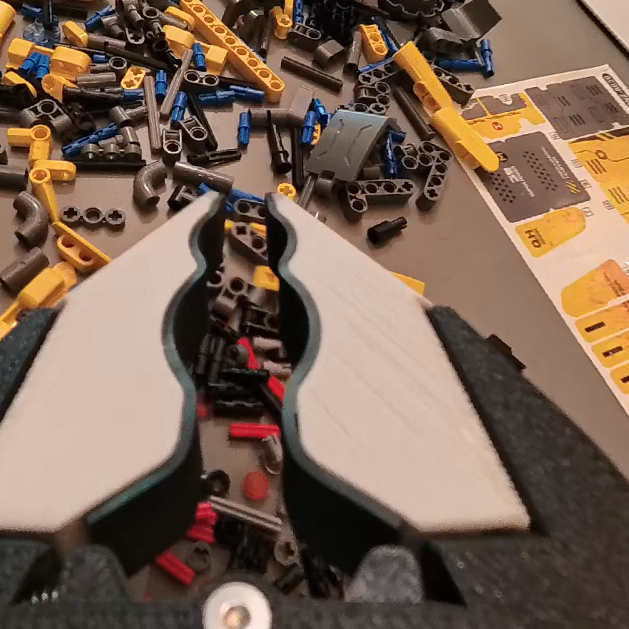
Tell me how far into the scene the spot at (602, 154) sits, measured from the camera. 11.7 in, roughly.
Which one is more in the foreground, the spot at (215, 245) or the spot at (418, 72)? The spot at (215, 245) is closer to the camera.
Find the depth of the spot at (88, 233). The spot at (88, 233) sits about 7.9 in away.
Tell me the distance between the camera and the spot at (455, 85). Depth: 10.9 in.
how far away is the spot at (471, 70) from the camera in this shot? Depth: 11.7 in.
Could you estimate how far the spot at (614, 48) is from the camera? Around 13.4 in.
